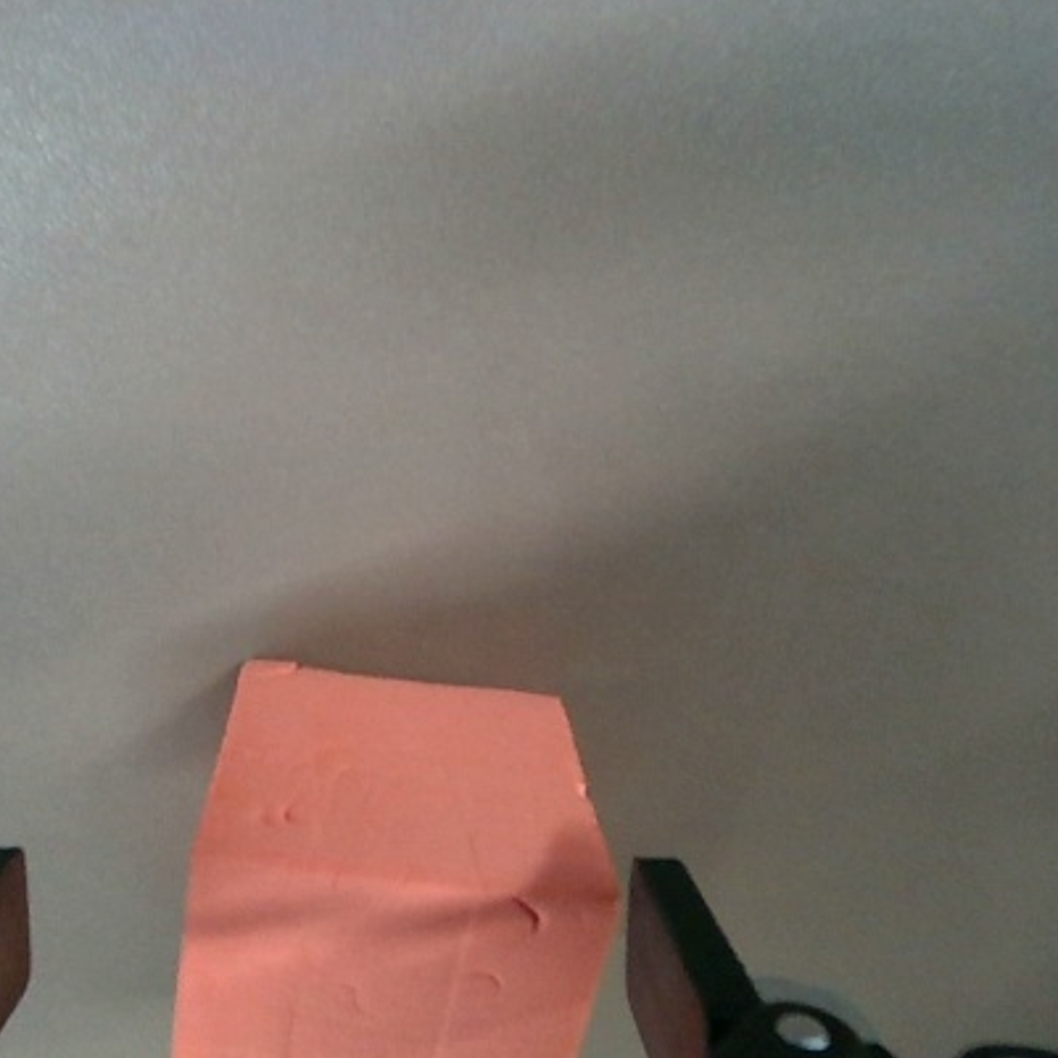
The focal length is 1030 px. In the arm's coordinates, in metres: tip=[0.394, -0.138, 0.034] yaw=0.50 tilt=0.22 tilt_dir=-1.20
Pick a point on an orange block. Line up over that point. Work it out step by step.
Orange block: at (404, 895)
Spot straight below the gripper: (329, 909)
Offset right in the picture ≈ 0.013 m
Offset up in the picture ≈ 0.017 m
Picture right, in the arm's axes = (cos(yaw), sin(yaw)) = (cos(0.50), sin(0.50)) = (0.878, 0.479)
Picture up, in the arm's axes = (-sin(yaw), cos(yaw)) = (-0.479, 0.878)
Move = offset right * picture right + offset up * picture up = 0.013 * (0.878, 0.479) + 0.017 * (-0.479, 0.878) = (0.003, 0.021) m
New position = tip + move = (0.394, -0.138) + (0.003, 0.021) = (0.397, -0.117) m
Length of the move = sqrt(0.003^2 + 0.021^2) = 0.021 m
Lined up already (within 0.02 m)? 0.021 >= 0.02, so no
